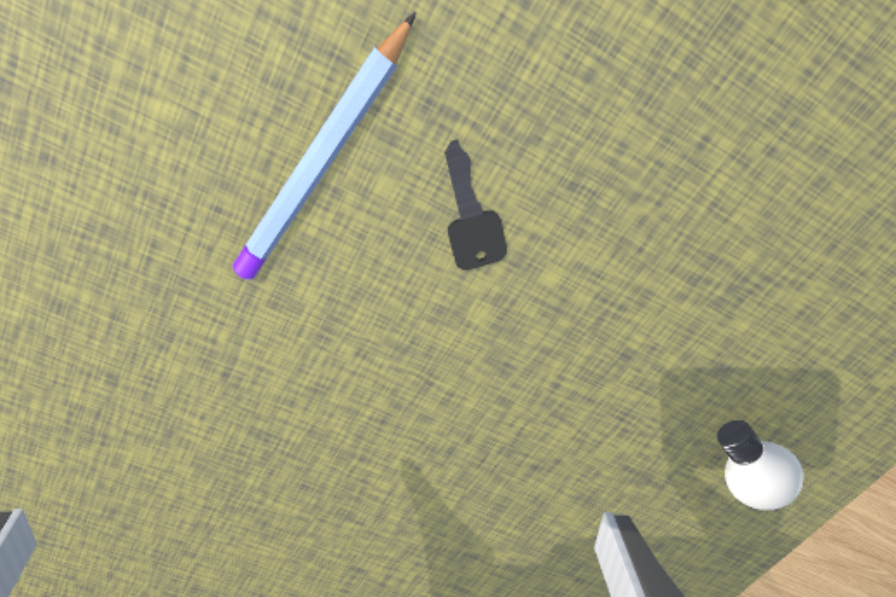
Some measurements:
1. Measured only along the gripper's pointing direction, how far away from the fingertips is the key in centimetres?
15.3 cm
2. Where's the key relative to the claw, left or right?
right
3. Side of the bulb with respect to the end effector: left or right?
right
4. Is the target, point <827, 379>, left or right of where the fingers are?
right
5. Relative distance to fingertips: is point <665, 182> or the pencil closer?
the pencil
